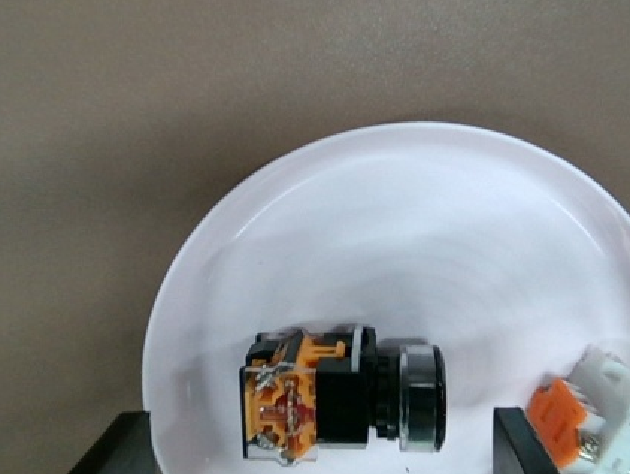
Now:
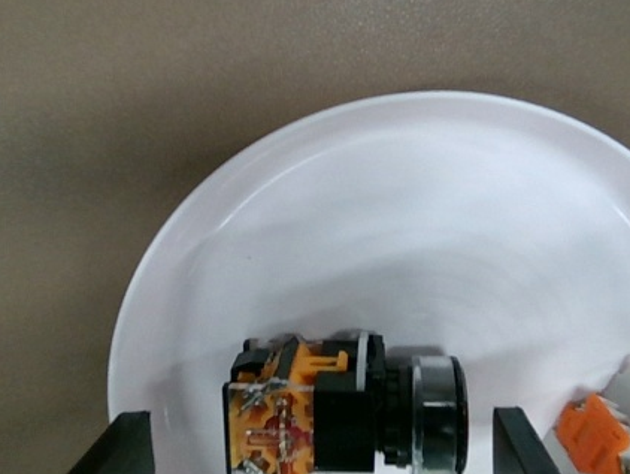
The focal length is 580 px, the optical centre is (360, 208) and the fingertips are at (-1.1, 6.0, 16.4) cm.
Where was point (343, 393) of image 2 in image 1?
[340, 374]
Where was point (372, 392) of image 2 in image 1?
[365, 373]
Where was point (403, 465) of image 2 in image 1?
[393, 438]
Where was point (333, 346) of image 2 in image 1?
[333, 338]
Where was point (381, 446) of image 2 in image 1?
[373, 420]
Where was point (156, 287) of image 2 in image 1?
[181, 290]
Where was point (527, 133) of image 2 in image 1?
[496, 157]
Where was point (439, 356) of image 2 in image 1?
[423, 345]
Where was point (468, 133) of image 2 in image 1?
[445, 156]
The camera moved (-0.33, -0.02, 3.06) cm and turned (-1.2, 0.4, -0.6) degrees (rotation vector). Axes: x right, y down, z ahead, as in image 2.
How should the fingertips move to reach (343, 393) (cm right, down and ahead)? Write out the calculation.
Same point in image 1: (340, 374)
Lens distortion: small
Without the rotation = (340, 374) rotated by (1.2, -0.4, 0.6) degrees = (334, 361)
Disparity in y = 361 - 393 = -32 px
Pixels from centre = 361 - 208 = 153 px
Depth = (focal length * move down - pixels from centre * move ahead) / disparity = (580 * (-0.02) - 153 * 3.06) / (-32) = (-11.6 - 468.18) / (-32) = -479.78 / (-32) = 15.0 cm
Right of the camera = (x - centre x) * depth / focal length = (343 - 360) * 15.0 / 580 = -0.4 cm
Down from the camera = (y - centre y) * depth / focal length = (393 - 208) * 15.0 / 580 = 4.8 cm
Offset = (right, down, depth) - fingertips = (-0.4, 4.8, 15.0) - (-1.1, 6.0, 16.4) = (0.7, -1.2, -1.4) cm
Is that point where the fingertips would close? maybe
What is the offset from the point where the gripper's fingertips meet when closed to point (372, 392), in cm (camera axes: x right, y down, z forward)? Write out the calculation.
Same point in image 1: (365, 373)
Lens distortion: small
Without the rotation = (365, 373) rotated by (1.2, -0.4, 0.6) degrees = (359, 360)
Disparity in y = 360 - 392 = -32 px
Pixels from centre = 360 - 208 = 152 px
Depth = (focal length * move down - pixels from centre * move ahead) / disparity = (580 * (-0.02) - 152 * 3.06) / (-32) = (-11.6 - 465.12) / (-32) = -476.72 / (-32) = 14.9 cm
Right of the camera = (x - centre x) * depth / focal length = (372 - 360) * 14.9 / 580 = 0.3 cm
Down from the camera = (y - centre y) * depth / focal length = (392 - 208) * 14.9 / 580 = 4.7 cm
Offset = (right, down, depth) - fingertips = (0.3, 4.7, 14.9) - (-1.1, 6.0, 16.4) = (1.4, -1.3, -1.5) cm
Is that point where the fingertips would close? maybe
